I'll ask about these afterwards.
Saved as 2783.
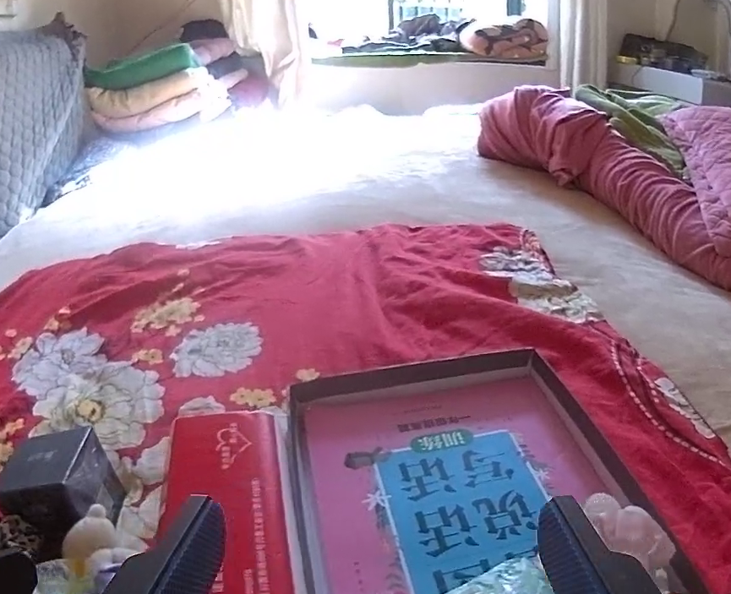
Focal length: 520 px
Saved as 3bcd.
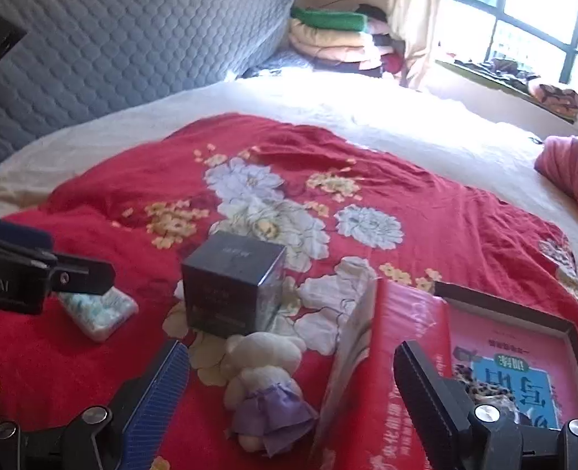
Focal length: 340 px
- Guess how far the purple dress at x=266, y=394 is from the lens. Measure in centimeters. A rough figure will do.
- approximately 22 cm
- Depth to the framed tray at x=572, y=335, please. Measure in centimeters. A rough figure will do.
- approximately 31 cm
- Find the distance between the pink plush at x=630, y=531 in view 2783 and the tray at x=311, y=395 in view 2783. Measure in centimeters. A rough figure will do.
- approximately 28 cm
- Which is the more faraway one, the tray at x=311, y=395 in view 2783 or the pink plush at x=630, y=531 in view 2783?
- the tray
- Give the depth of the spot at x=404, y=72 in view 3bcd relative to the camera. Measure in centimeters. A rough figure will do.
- approximately 230 cm
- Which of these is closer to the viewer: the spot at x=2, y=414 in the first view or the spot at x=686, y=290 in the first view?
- the spot at x=2, y=414 in the first view
